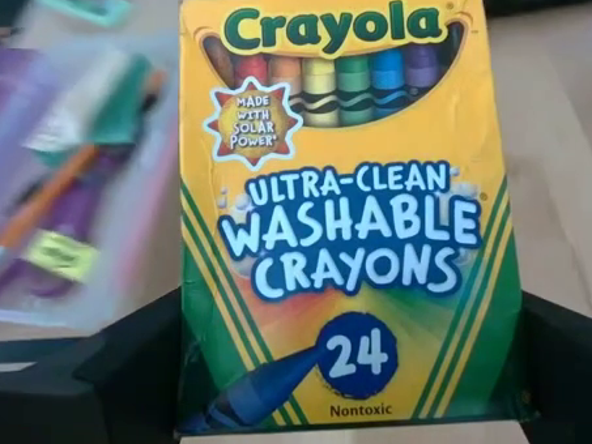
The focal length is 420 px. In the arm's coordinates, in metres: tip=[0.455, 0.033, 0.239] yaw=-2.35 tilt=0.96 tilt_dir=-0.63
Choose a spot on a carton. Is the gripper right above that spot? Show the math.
Carton: at (341, 209)
Going straight down, the gripper lands at: (345, 298)
Offset right in the picture ≈ 0.004 m
Offset up in the picture ≈ 0.006 m
Picture right, in the arm's axes = (cos(yaw), sin(yaw)) = (cos(-2.35), sin(-2.35)) = (-0.703, -0.711)
Picture up, in the arm's axes = (-sin(yaw), cos(yaw)) = (0.711, -0.703)
Move = offset right · picture right + offset up · picture up = 0.004 · (-0.703, -0.711) + 0.006 · (0.711, -0.703) = (0.001, -0.007) m
Target = tip + move = (0.455, 0.033) + (0.001, -0.007) = (0.456, 0.026) m
Length of the move = √(0.001² + (-0.007)²) = 0.007 m
Lined up (within 0.02 m)? 0.007 < 0.02, so yes
